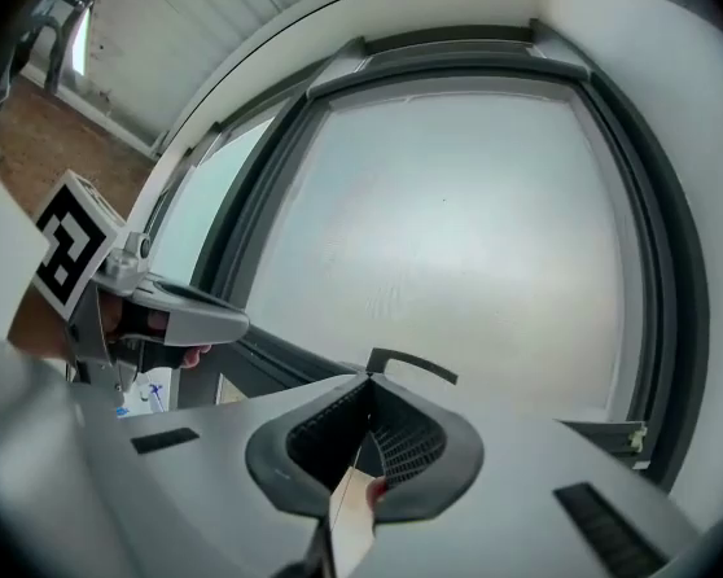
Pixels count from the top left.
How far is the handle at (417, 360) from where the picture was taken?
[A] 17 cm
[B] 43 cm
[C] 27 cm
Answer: C
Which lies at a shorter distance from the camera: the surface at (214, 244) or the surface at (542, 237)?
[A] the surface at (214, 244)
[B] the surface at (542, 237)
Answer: B
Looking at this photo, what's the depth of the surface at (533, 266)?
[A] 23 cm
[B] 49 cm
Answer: A
